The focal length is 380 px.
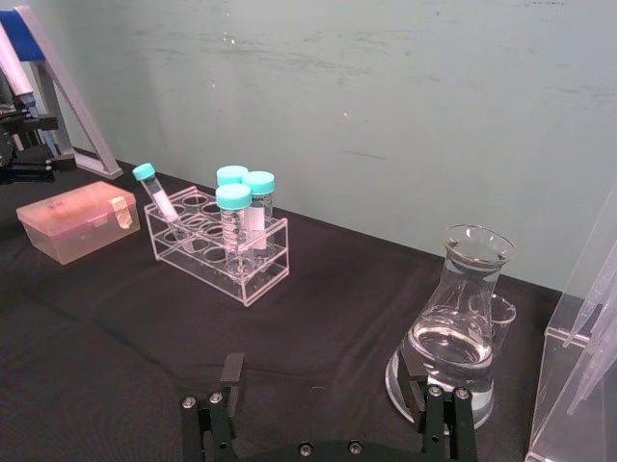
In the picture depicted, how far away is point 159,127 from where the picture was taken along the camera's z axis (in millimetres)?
1231

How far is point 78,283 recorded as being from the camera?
43.5 centimetres

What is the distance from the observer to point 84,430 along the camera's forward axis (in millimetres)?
285

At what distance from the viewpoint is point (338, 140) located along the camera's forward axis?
35.75 inches

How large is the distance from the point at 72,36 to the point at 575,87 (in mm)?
1421

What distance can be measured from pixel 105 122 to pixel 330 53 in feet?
3.18

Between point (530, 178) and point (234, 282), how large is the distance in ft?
2.00

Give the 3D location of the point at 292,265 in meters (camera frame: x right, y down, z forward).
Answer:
(-0.018, 0.041, 0.473)

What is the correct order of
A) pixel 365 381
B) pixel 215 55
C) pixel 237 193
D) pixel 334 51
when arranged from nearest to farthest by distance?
1. pixel 365 381
2. pixel 237 193
3. pixel 334 51
4. pixel 215 55

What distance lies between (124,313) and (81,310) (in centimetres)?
4.8

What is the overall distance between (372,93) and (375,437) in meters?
0.70

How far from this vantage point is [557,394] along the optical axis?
300 millimetres

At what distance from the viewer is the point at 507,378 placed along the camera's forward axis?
1.092ft

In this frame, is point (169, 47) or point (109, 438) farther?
point (169, 47)

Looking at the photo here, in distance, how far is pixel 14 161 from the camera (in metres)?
0.40

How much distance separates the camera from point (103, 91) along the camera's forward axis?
4.259ft

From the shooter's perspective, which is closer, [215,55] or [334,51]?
[334,51]

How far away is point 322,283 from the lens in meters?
0.44

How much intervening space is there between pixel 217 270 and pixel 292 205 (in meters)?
0.67

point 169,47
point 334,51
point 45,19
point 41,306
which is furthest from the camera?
point 45,19

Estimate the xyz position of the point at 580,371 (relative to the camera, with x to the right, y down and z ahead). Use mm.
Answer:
(174, 89, 240)

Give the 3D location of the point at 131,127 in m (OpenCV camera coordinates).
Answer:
(-0.609, -0.364, 1.310)
